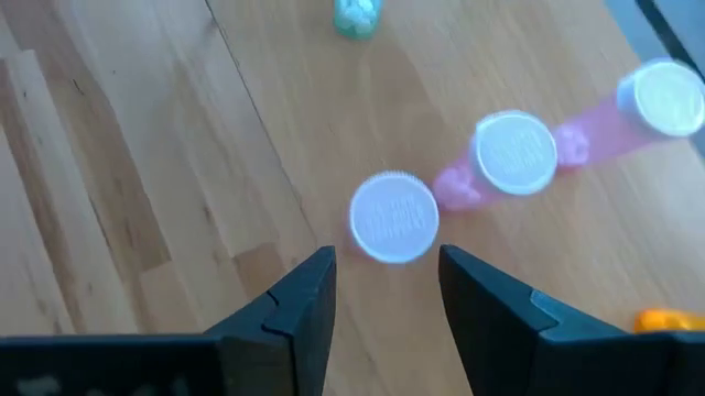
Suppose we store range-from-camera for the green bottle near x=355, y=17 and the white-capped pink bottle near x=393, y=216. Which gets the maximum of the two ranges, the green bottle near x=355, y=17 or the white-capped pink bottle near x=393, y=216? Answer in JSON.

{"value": "the green bottle"}

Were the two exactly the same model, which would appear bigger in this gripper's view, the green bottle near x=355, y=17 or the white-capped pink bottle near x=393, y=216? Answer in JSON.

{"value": "the white-capped pink bottle"}

